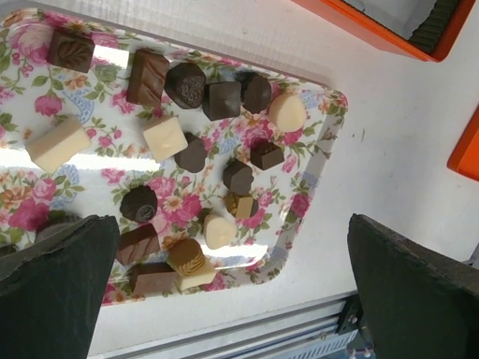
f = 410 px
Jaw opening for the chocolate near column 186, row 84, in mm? Approximately 27 millimeters.
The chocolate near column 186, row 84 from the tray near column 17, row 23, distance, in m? About 0.107 meters, straight-line.
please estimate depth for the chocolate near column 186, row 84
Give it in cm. 28.1 centimeters, roughly.
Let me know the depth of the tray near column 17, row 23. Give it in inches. Roughly 8.7 inches from the viewpoint.
